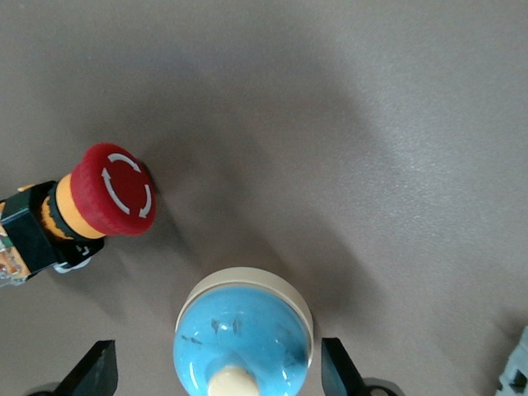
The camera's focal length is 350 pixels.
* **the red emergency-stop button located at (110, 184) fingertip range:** 89 millimeters
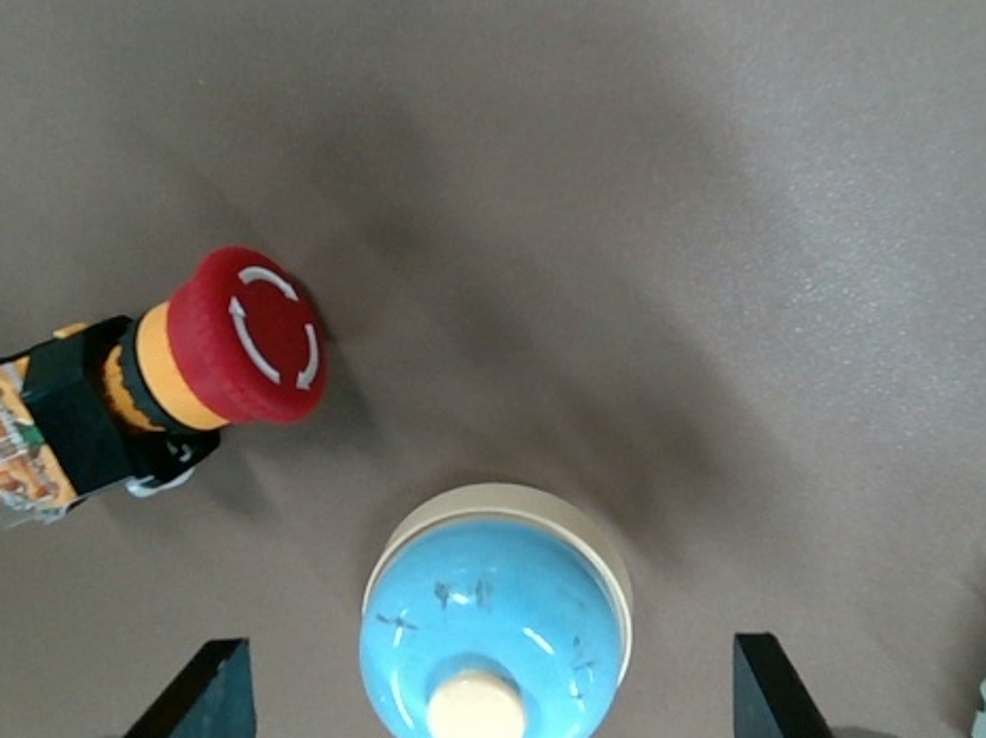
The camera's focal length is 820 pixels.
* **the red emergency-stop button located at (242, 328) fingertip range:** 80 millimeters
